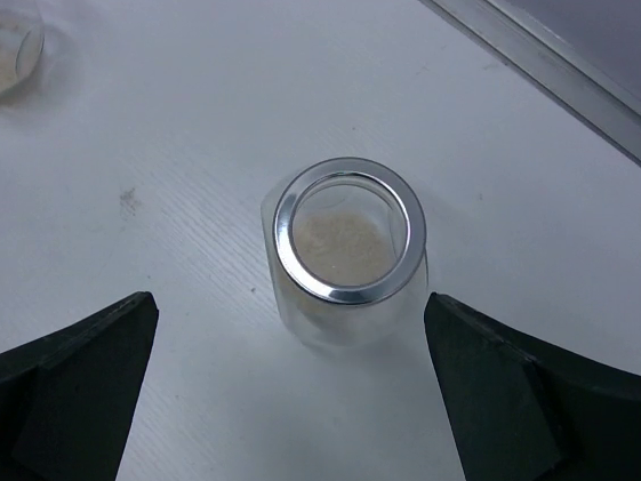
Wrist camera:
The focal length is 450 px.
Am I to the right of the metal rail at (520,46), meaning I should slide left? Answer yes or no.
no

How far is the metal rail at (520,46) in front of your fingers, counting only the direction they point? Give it in millimetres. Answer in a sentence.
Ignoring sideways offset, the metal rail at (520,46) is ahead of the fingertips along the approach axis by 251 mm.

